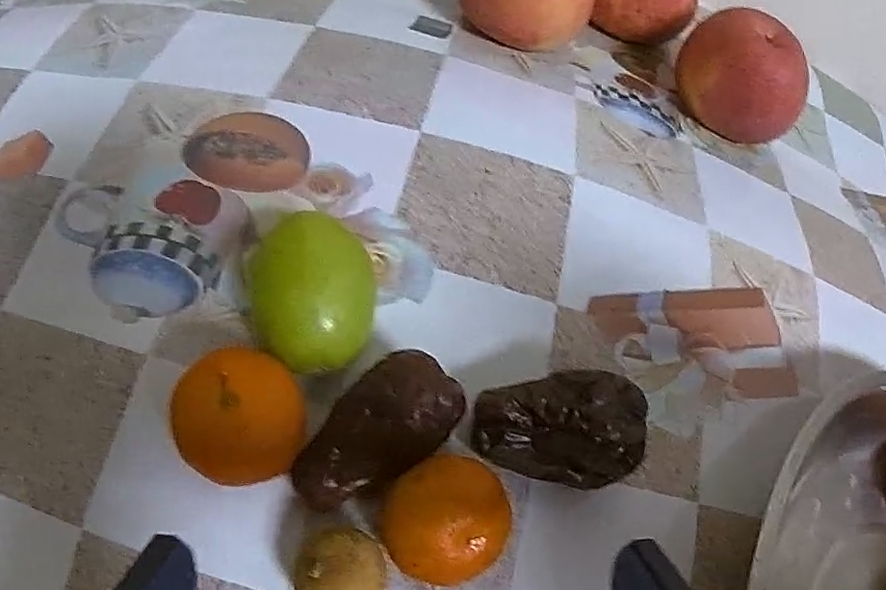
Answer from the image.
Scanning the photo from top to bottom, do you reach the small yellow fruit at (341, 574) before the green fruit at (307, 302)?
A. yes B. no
B
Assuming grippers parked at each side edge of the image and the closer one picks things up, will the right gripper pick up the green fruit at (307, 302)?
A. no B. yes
A
